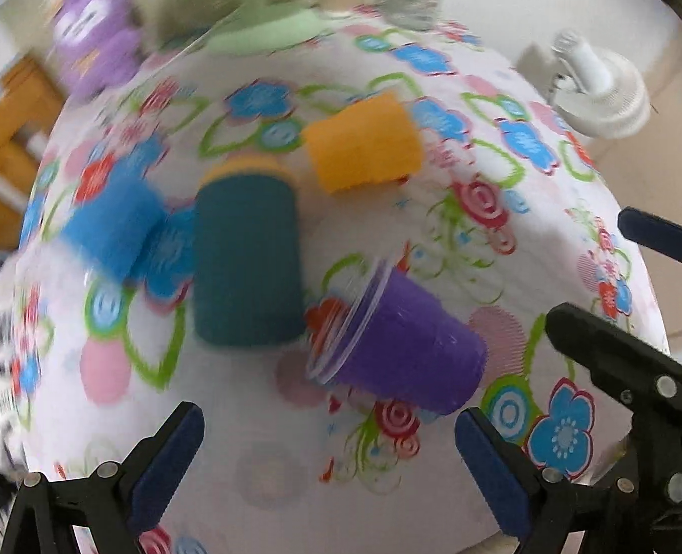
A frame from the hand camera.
Q: What's the straight distance from the dark teal cup at (x=244, y=263) over to the orange cup at (x=364, y=143)? In centimetres, please.
A: Approximately 10.8 cm.
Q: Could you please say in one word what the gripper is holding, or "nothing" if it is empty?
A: Nothing
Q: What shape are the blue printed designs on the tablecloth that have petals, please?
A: Flower-shaped
Q: Compute the depth of the purple cup at (x=400, y=342) in camera coordinates. In centimetres, please.
A: The purple cup at (x=400, y=342) sits about 13.4 cm away.
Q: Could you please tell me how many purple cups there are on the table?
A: There is one purple cup on the table.
Q: For this image, determine the depth of the orange cup at (x=364, y=143). In centimetres, please.
A: About 18.8 cm.
Q: I want to know how far the dark teal cup at (x=244, y=263) is from the camera. In centimetres, please.
A: Roughly 15.7 cm.
